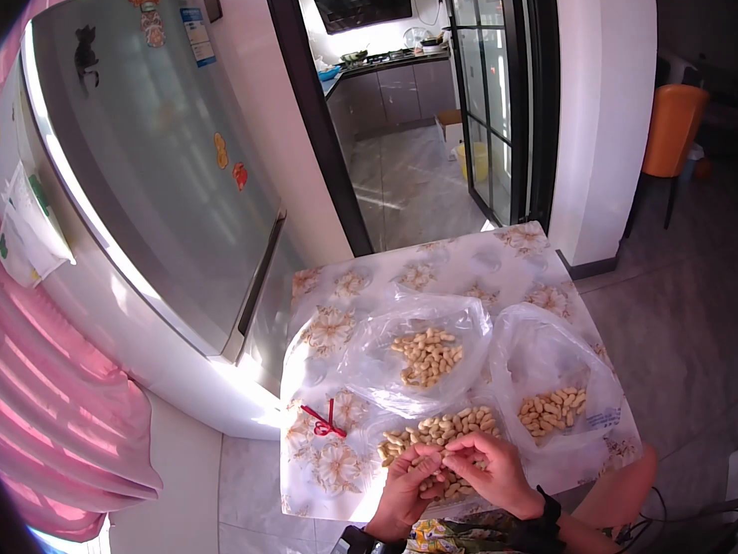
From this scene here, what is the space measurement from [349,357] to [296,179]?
65.5 centimetres

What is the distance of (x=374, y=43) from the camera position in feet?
7.63

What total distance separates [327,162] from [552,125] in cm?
73.9

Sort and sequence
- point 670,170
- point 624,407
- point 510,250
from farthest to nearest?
1. point 670,170
2. point 510,250
3. point 624,407

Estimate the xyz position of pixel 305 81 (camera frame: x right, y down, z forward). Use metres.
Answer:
(-0.198, -0.532, 0.709)

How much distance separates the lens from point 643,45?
1.375 feet

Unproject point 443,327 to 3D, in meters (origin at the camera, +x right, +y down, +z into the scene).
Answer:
(0.141, 0.097, 0.569)

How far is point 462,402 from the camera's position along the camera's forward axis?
1.415 ft

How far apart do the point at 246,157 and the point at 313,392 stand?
71.2 centimetres

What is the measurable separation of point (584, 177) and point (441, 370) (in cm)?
84.2

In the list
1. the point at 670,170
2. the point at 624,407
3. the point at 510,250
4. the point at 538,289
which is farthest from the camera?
the point at 670,170

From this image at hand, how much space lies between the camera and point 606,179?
776 mm

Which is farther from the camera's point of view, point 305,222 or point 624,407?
point 305,222

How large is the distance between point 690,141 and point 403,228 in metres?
1.70

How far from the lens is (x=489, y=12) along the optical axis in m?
1.89

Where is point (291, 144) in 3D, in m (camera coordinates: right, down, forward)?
(-0.249, -0.395, 0.850)

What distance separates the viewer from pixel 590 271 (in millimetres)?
1088

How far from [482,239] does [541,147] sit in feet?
1.58

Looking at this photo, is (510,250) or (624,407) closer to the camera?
(624,407)

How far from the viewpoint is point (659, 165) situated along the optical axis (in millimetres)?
821

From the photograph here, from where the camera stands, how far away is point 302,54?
65.1cm

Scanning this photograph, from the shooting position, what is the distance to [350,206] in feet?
3.32
